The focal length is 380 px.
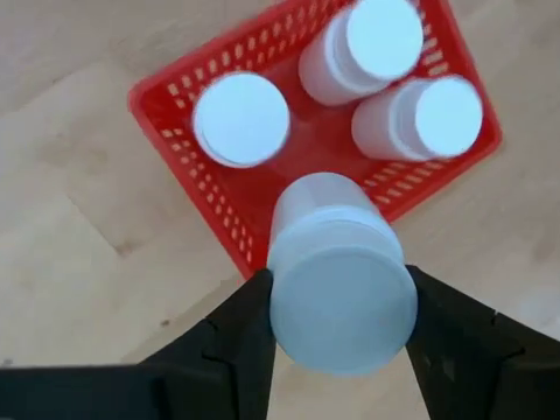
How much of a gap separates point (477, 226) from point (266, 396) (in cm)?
22.7

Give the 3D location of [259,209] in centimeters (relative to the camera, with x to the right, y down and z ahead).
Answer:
(-1.2, 0.0, 22.7)

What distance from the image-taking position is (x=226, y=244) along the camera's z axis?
170mm

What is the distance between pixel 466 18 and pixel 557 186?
0.141 meters

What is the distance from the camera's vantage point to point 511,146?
0.844 ft

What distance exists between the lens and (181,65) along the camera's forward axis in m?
0.157

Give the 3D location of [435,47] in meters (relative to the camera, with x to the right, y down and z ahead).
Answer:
(0.081, -0.084, 0.192)

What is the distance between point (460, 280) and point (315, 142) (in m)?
0.146

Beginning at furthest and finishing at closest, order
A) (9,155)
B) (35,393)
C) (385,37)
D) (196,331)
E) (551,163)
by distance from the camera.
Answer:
1. (551,163)
2. (9,155)
3. (385,37)
4. (196,331)
5. (35,393)

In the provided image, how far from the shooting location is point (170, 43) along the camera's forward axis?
0.207m

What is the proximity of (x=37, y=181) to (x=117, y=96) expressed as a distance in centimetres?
6.1

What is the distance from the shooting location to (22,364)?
215 mm

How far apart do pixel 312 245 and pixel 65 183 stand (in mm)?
173

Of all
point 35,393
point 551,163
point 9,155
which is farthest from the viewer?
point 551,163

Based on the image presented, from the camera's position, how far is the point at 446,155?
0.555 feet

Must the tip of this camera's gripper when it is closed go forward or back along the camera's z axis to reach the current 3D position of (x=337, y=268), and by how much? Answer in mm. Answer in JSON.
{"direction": "back", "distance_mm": 25}

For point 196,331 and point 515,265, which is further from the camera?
point 515,265

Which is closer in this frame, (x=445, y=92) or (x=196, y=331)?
(x=196, y=331)

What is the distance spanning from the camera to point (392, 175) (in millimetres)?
223

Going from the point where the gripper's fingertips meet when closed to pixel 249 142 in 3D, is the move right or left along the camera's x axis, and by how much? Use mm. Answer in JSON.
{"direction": "left", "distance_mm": 27}

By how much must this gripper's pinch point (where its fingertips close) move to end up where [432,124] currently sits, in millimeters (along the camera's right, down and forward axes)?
(52, -58, 56)

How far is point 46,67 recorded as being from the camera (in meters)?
0.197

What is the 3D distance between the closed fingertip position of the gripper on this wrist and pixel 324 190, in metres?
0.028

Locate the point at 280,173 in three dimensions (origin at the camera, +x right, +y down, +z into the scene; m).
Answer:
(0.001, -0.022, 0.226)

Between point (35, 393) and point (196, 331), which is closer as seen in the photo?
point (35, 393)

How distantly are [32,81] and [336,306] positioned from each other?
0.651 feet

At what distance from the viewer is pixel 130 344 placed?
22.5cm
